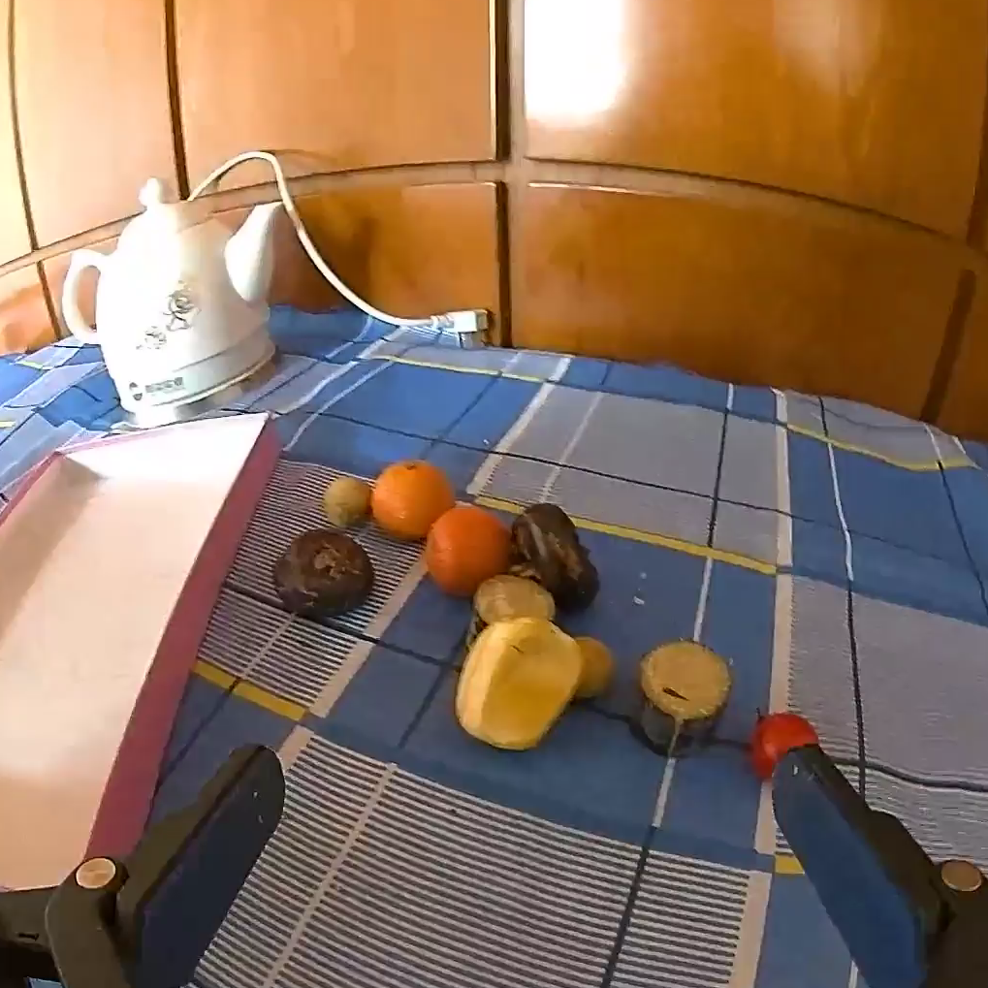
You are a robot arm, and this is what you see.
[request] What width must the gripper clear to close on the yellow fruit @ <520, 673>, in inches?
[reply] 1.5 in
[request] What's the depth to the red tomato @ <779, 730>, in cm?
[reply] 19.3 cm
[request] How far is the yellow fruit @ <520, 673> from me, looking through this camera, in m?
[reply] 0.203 m
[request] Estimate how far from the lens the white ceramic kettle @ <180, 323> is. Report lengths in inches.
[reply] 14.3 in
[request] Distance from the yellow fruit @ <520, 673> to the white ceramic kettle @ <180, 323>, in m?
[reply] 0.374 m
